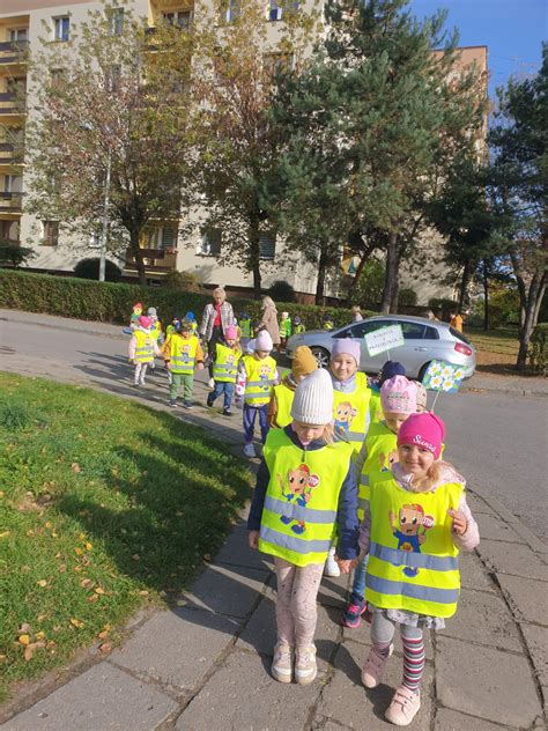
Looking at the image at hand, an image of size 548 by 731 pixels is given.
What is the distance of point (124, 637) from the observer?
2811 mm

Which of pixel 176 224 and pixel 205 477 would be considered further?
pixel 176 224

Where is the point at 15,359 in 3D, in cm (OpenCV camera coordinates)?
(-543, -13, 1094)

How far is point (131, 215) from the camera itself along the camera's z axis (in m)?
22.7

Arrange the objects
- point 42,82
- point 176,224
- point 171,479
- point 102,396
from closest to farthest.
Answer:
point 171,479 < point 102,396 < point 42,82 < point 176,224

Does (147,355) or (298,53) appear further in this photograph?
(298,53)

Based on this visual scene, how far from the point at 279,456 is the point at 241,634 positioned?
3.64 ft

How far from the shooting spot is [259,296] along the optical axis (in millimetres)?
22062

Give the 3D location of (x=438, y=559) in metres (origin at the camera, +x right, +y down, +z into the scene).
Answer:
(0.79, 0.93, 2.49)

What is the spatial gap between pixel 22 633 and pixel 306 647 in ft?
4.80

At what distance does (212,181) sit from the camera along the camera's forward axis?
19734 mm

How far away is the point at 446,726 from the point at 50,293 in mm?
21948

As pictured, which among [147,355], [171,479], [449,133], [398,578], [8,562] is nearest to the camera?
[398,578]

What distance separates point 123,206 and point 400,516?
22.4 meters

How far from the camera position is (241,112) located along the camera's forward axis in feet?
62.7

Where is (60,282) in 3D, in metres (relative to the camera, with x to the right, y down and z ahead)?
(-8.69, -3.37, 21.20)

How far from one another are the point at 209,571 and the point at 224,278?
27.5m

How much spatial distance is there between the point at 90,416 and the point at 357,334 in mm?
8167

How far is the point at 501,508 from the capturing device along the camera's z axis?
17.4 ft

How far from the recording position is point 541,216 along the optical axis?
15.6m

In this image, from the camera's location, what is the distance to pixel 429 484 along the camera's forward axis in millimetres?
2475

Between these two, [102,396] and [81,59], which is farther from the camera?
[81,59]

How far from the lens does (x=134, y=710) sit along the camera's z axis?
235 centimetres
